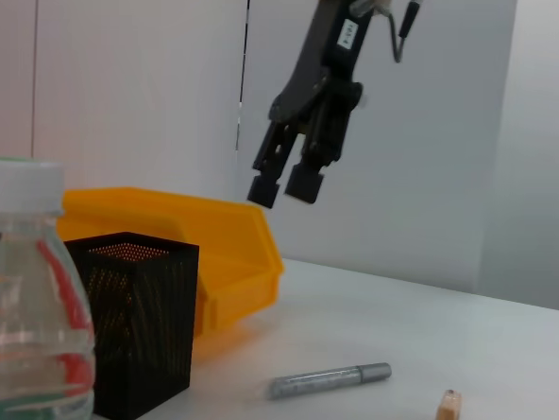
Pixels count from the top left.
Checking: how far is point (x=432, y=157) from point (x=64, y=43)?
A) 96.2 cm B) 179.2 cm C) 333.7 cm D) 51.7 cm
D
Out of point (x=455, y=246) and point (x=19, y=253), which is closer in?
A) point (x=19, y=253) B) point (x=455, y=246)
A
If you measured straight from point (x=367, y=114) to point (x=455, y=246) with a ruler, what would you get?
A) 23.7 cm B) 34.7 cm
A
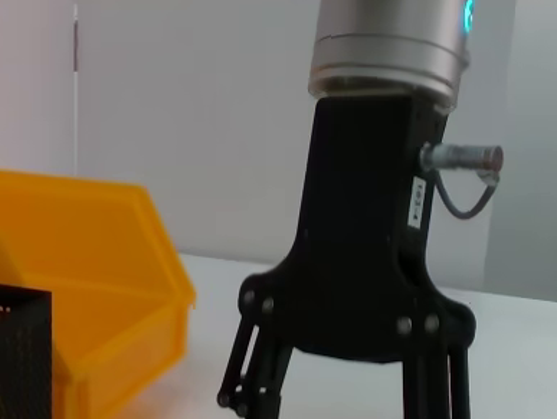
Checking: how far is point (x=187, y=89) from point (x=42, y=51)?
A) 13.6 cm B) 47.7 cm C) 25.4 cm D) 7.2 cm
A
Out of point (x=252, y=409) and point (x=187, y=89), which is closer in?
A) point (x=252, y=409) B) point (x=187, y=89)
A
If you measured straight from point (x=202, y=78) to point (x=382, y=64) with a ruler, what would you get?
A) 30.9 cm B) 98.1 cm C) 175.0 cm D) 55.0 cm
D
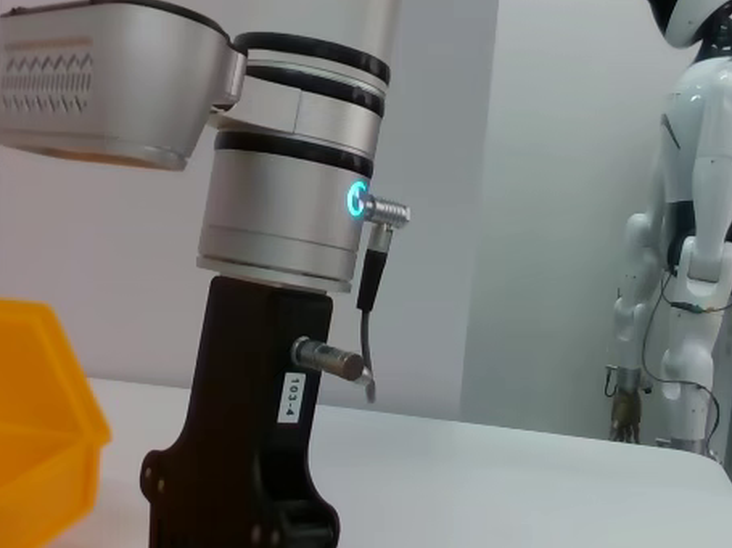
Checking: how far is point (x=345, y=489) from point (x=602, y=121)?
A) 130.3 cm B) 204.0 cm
B
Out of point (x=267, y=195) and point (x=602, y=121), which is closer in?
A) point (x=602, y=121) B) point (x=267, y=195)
B
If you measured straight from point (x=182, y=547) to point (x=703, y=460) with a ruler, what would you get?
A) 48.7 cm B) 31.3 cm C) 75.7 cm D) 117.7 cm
A
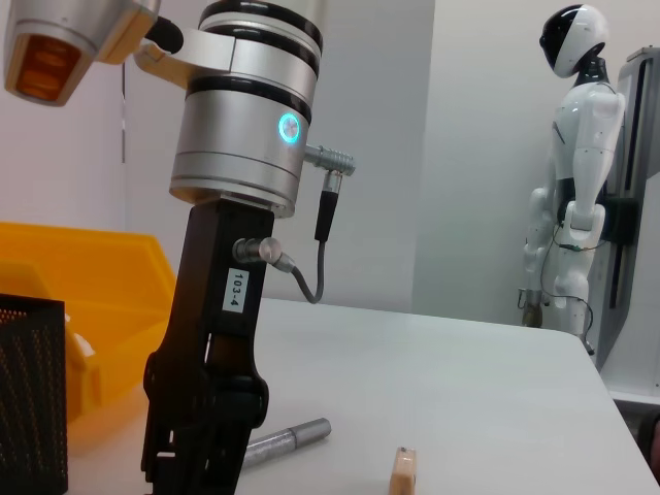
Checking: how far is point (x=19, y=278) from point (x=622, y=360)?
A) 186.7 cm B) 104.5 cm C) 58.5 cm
A
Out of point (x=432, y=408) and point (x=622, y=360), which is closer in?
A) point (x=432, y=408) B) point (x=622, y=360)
A
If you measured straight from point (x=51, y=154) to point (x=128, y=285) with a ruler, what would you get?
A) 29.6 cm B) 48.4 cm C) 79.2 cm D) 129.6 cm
A
